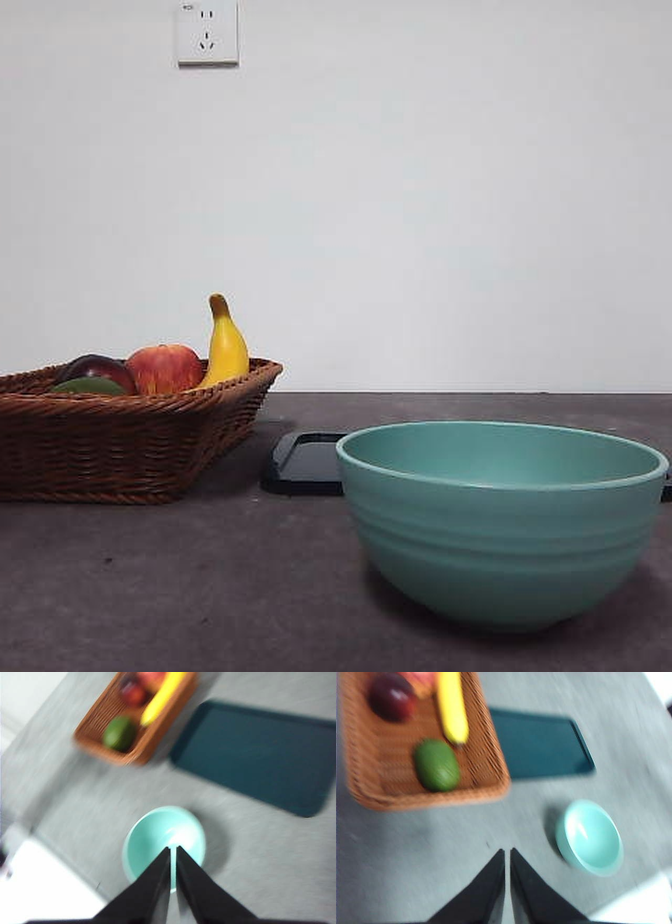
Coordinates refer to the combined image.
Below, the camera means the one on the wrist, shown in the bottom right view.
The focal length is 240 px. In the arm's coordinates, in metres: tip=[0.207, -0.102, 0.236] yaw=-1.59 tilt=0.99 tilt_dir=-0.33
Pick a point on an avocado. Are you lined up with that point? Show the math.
Avocado: pixel (438, 765)
Where the gripper would land if lowered straight down: (432, 909)
Gap right in the image ≈ -0.033 m (measured in the arm's xy plane; from this camera angle, the point appears right of the landing spot)
Gap up in the image ≈ 0.157 m
Image right, in the arm's axes = (cos(yaw), sin(yaw)) = (cos(-1.59), sin(-1.59)) = (-0.019, -1.000)
Image up, in the arm's axes = (-sin(yaw), cos(yaw)) = (1.000, -0.019)
Move = gap right × image right + gap up × image up = -0.033 × (-0.019, -1.000) + 0.157 × (1.000, -0.019) = (0.158, 0.030) m
New position = tip + move = (0.207, -0.102) + (0.158, 0.030) = (0.365, -0.072) m
Distance to move = √(0.158² + 0.030²) = 0.161 m
Lined up (within 0.02 m)? 0.161 ≥ 0.02, so no
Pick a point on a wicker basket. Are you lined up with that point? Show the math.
Wicker basket: pixel (488, 784)
Where the gripper would land if lowered straight down: (432, 909)
Gap right in the image ≈ 0.047 m
Gap up in the image ≈ 0.170 m
Image right, in the arm's axes = (cos(yaw), sin(yaw)) = (cos(-1.59), sin(-1.59)) = (-0.019, -1.000)
Image up, in the arm's axes = (-sin(yaw), cos(yaw)) = (1.000, -0.019)
Move = gap right × image right + gap up × image up = 0.047 × (-0.019, -1.000) + 0.170 × (1.000, -0.019) = (0.169, -0.050) m
New position = tip + move = (0.207, -0.102) + (0.169, -0.050) = (0.376, -0.152) m
Distance to move = √(0.169² + (-0.050)²) = 0.176 m
Lined up (within 0.02 m)? 0.176 ≥ 0.02, so no
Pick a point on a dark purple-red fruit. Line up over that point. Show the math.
Dark purple-red fruit: pixel (391, 697)
Where the gripper would land if lowered straight down: (432, 909)
Gap right in the image ≈ -0.108 m
Gap up in the image ≈ 0.242 m
Image right, in the arm's axes = (cos(yaw), sin(yaw)) = (cos(-1.59), sin(-1.59)) = (-0.019, -1.000)
Image up, in the arm's axes = (-sin(yaw), cos(yaw)) = (1.000, -0.019)
Move = gap right × image right + gap up × image up = -0.108 × (-0.019, -1.000) + 0.242 × (1.000, -0.019) = (0.244, 0.103) m
New position = tip + move = (0.207, -0.102) + (0.244, 0.103) = (0.451, 0.001) m
Distance to move = √(0.244² + 0.103²) = 0.265 m
Already lined up (within 0.02 m)? 0.265 ≥ 0.02, so no
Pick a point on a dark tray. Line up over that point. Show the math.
Dark tray: pixel (541, 743)
Where the gripper would land if lowered straight down: (432, 909)
Gap right in the image ≈ 0.171 m
Gap up in the image ≈ 0.331 m
Image right, in the arm's axes = (cos(yaw), sin(yaw)) = (cos(-1.59), sin(-1.59)) = (-0.019, -1.000)
Image up, in the arm's axes = (-sin(yaw), cos(yaw)) = (1.000, -0.019)
Move = gap right × image right + gap up × image up = 0.171 × (-0.019, -1.000) + 0.331 × (1.000, -0.019) = (0.328, -0.177) m
New position = tip + move = (0.207, -0.102) + (0.328, -0.177) = (0.535, -0.279) m
Distance to move = √(0.328² + (-0.177)²) = 0.373 m
Already lined up (within 0.02 m)? 0.373 ≥ 0.02, so no
